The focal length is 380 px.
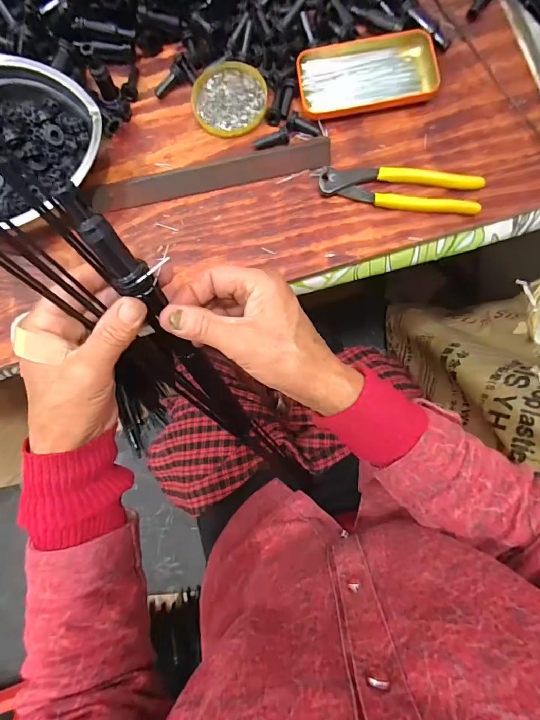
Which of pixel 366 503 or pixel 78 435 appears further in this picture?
pixel 366 503

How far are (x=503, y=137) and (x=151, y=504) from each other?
3.949 ft

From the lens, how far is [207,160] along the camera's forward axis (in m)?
0.432

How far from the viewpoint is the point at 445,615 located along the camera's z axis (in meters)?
0.215

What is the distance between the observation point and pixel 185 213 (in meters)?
0.425

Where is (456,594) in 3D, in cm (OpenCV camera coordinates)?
(11.0, 13.8, 22.5)

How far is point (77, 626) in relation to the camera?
27.1 cm

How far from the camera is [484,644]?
0.620 feet

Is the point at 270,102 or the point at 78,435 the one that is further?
the point at 270,102

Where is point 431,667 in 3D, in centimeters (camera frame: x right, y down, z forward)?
(8.2, 15.6, 19.4)

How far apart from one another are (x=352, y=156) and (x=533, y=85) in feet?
0.700

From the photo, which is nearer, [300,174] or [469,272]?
[300,174]

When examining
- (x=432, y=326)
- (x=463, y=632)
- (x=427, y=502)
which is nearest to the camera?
(x=463, y=632)

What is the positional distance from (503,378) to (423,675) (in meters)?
0.591

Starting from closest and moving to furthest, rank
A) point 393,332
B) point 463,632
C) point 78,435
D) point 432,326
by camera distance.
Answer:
point 463,632, point 78,435, point 432,326, point 393,332

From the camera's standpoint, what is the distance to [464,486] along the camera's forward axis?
0.880ft

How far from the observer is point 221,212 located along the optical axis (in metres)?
0.422

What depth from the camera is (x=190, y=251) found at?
419mm

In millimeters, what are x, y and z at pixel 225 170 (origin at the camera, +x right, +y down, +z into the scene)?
(-49, -208, 420)

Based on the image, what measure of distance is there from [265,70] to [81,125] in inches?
8.39

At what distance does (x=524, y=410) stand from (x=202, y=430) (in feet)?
1.659

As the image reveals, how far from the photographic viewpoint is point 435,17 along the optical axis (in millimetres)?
427

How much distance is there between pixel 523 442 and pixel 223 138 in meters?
0.610
